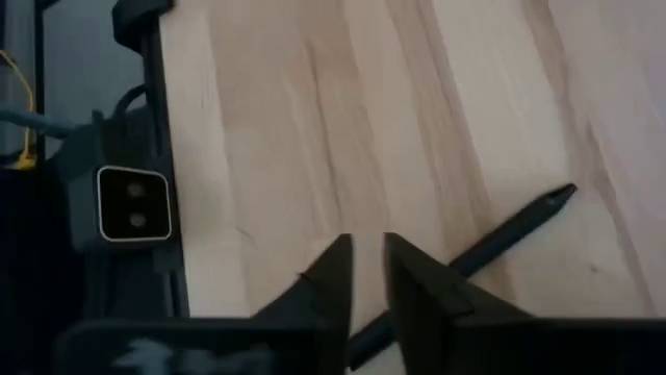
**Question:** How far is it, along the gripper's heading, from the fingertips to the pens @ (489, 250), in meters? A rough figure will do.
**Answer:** 0.03 meters.

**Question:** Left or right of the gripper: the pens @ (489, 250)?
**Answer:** Right.

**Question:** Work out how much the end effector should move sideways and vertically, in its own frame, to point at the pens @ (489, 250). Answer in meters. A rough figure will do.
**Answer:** 0.06 meters right / 0.02 meters down.

